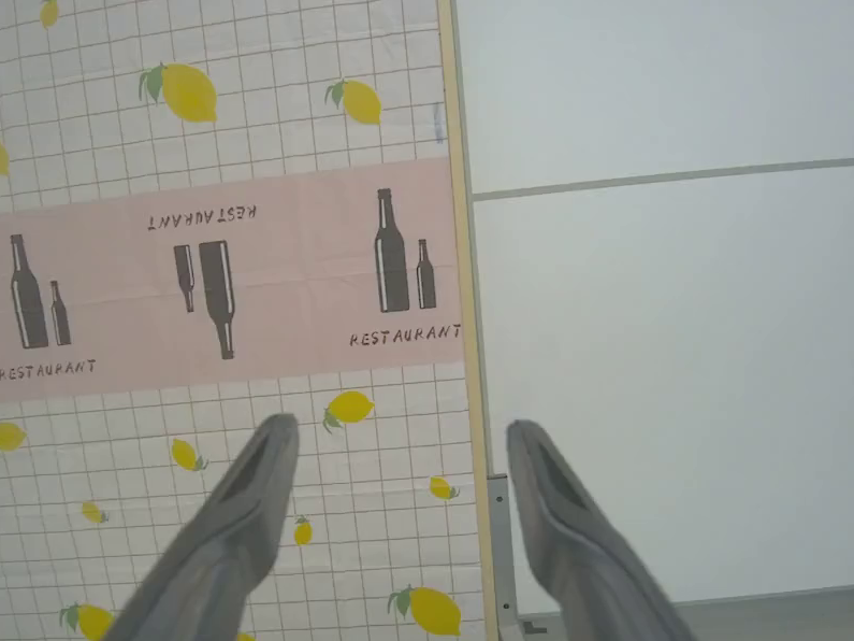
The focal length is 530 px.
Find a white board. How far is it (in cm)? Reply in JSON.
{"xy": [777, 340], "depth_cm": 94.5}
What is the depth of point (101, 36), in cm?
79.6
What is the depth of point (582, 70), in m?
0.92
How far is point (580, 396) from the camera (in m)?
0.98
